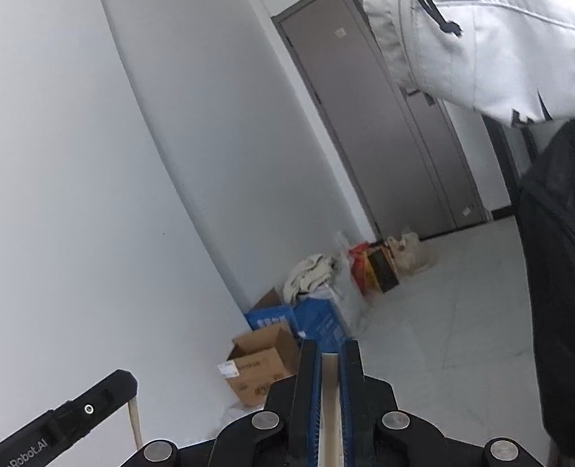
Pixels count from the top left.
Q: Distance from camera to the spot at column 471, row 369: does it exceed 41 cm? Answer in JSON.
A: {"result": true}
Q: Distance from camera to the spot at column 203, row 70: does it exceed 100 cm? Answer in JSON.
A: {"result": true}
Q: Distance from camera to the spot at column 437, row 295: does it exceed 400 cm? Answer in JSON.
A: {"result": false}
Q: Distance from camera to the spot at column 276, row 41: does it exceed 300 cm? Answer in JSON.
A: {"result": false}
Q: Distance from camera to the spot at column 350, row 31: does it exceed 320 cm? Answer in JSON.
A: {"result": false}
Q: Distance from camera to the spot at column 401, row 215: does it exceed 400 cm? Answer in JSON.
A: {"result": false}
